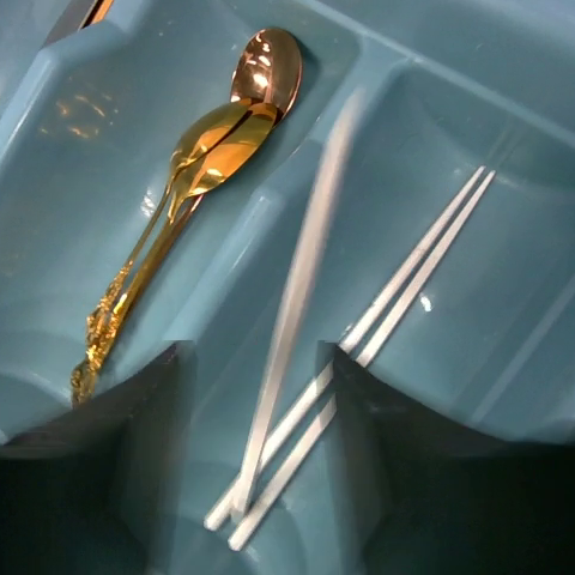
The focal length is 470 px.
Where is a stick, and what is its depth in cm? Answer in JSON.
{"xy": [307, 252], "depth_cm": 21.7}
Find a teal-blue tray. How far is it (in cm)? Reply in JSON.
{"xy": [544, 73], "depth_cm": 16.0}
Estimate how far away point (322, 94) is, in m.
0.23
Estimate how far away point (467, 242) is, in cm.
22.8
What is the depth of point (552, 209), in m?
0.21
